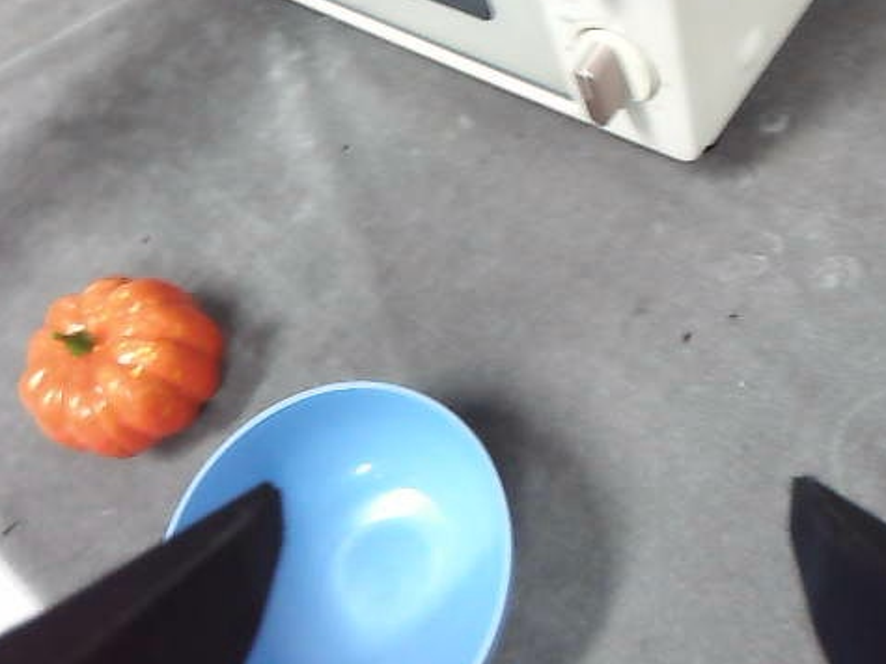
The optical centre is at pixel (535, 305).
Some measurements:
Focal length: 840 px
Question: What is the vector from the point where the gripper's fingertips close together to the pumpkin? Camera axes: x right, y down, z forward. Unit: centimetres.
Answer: (-18.1, -0.3, 24.3)

